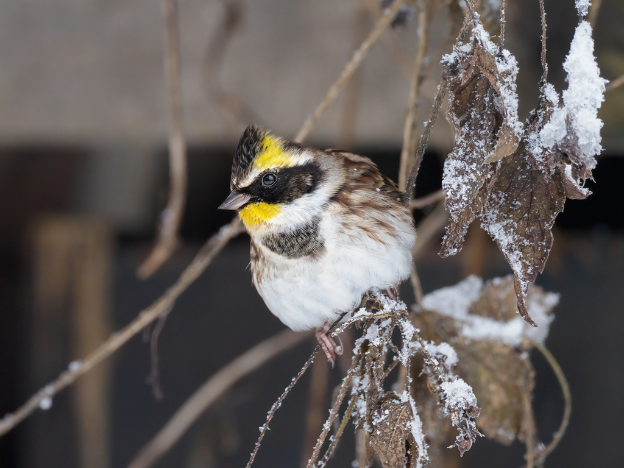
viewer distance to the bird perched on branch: 37.9 centimeters
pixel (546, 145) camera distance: 26.8 centimeters
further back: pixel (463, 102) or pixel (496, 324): pixel (496, 324)
